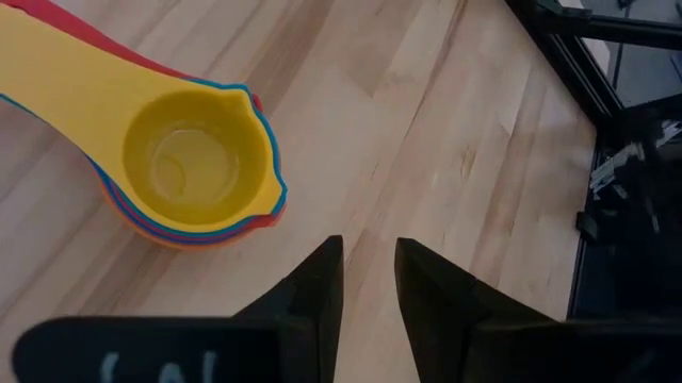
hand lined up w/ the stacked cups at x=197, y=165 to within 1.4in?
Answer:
No
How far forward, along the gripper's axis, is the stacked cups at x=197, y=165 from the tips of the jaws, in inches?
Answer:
2.8in
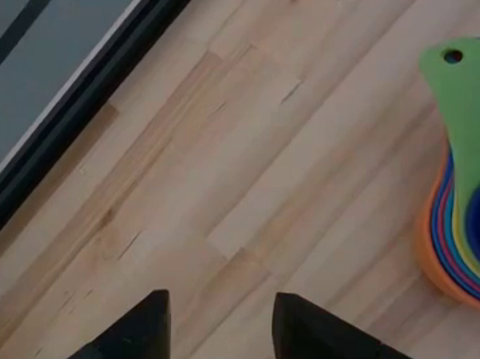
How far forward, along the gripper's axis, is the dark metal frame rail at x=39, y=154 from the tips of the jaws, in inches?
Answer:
9.0in
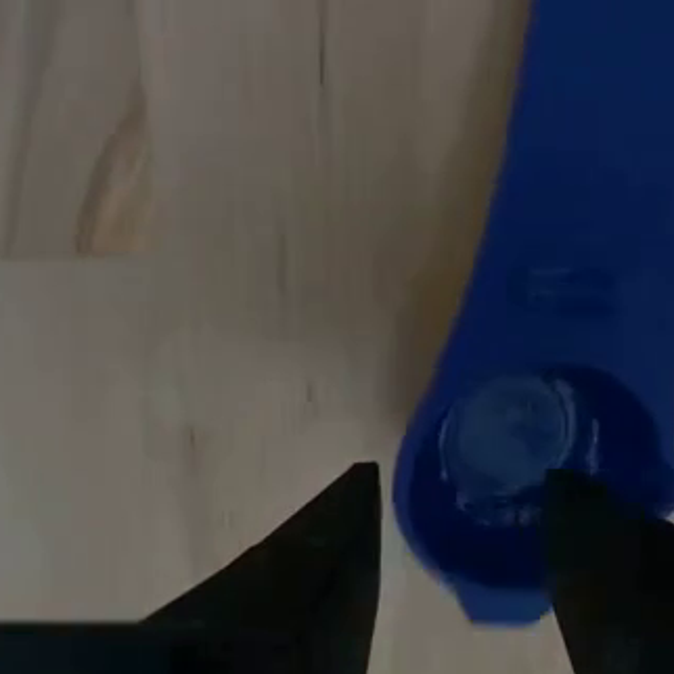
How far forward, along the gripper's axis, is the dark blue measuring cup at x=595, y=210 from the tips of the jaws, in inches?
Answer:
0.8in
